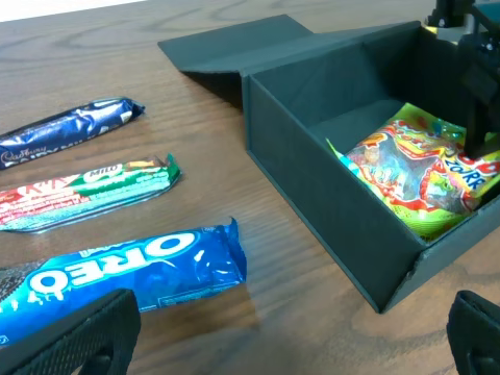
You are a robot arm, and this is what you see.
Operator: To put the blue Oreo packet near <178, 266> where the dark-blue glossy plastic snack packet near <70, 128> is, should it go right or left in the photo?
Robot: left
Operator: Say whether the green packet near <55, 202> appears up or down from the blue Oreo packet near <178, 266> in the image.
Robot: up
Operator: On screen, is the dark-blue glossy plastic snack packet near <70, 128> positioned down or up compared with the blue Oreo packet near <178, 266>?
Robot: up
